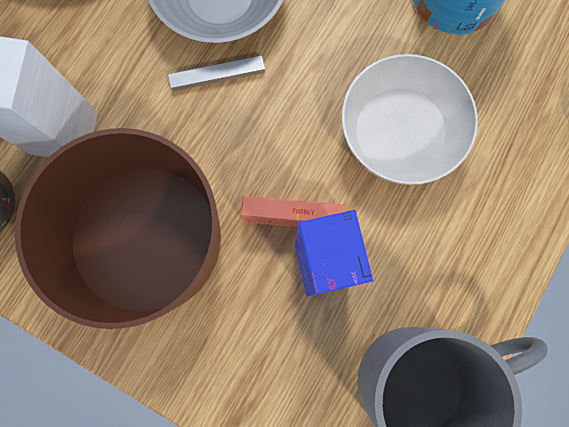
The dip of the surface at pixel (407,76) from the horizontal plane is 59 deg.
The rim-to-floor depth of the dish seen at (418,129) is 31 millimeters.
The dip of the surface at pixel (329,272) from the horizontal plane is 0 deg.
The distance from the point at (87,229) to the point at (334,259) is 223 millimeters.
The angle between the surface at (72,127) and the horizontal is 90 deg.
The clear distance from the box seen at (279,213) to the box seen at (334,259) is 4 millimeters.
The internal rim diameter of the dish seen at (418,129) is 99 millimeters.
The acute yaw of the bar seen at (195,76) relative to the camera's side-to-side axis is 12 deg.
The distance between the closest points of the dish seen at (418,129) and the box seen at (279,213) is 31 millimeters.
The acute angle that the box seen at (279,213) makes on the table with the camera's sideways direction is 5 deg.
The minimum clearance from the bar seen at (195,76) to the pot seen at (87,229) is 64 millimeters.
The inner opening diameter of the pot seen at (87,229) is 126 millimeters.
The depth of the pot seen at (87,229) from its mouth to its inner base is 71 millimeters.
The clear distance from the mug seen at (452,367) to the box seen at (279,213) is 85 millimeters.
